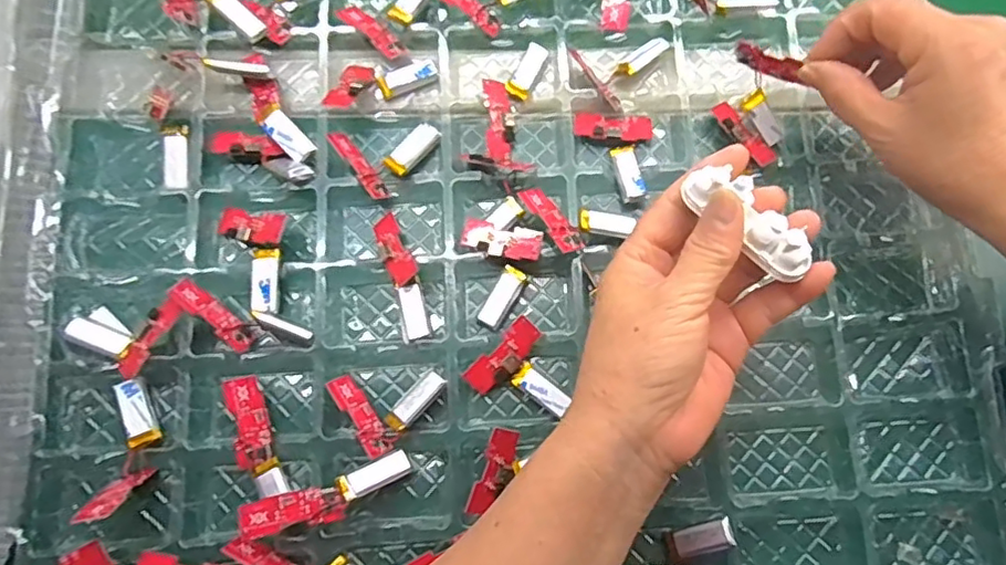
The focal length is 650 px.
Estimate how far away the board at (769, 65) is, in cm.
34.0
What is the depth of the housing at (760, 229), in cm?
27.0
